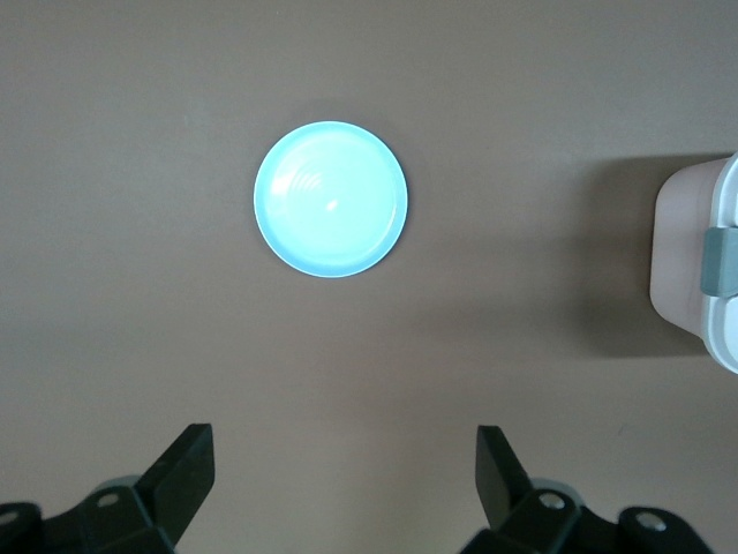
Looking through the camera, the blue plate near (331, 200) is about 0.552 meters away.
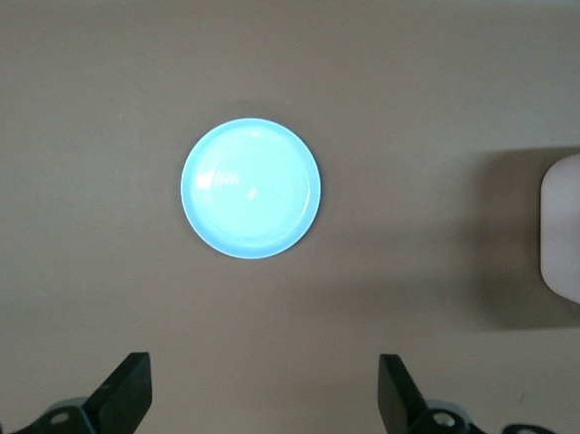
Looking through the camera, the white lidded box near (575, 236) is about 0.457 meters away.
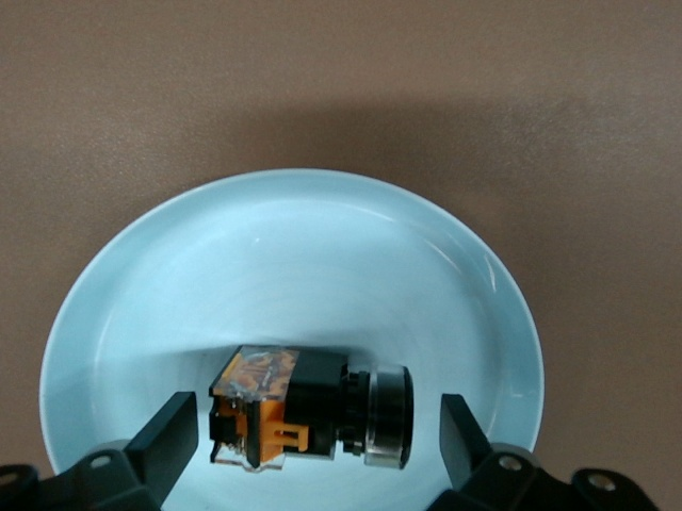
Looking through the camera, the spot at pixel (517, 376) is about 0.164 meters away.
